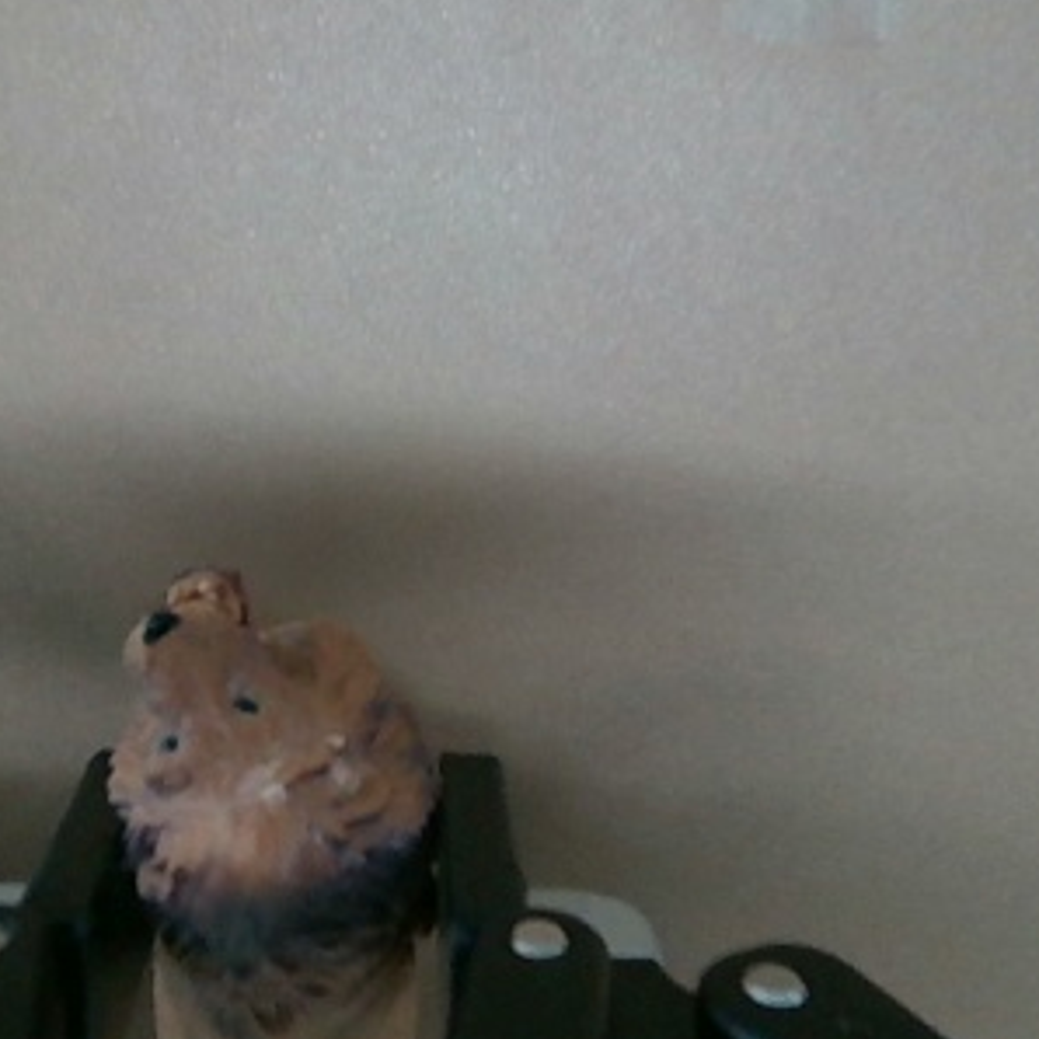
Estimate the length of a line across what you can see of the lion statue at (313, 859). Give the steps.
True span ≈ 3.0 cm
Endpoints: (127, 859), (427, 859)
Apparent span = 427 - 127 = 300 px
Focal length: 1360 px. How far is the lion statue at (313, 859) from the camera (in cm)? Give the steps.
Depth = focal length · true span / apparent span = 1360 · 3.0 / 300 = 13.6 cm
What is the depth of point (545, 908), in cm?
12.3
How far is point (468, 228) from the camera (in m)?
0.198
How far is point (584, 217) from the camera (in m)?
0.197
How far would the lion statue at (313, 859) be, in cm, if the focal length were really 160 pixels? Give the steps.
Depth = focal length · true span / apparent span = 160 · 3.0 / 300 = 1.6 cm
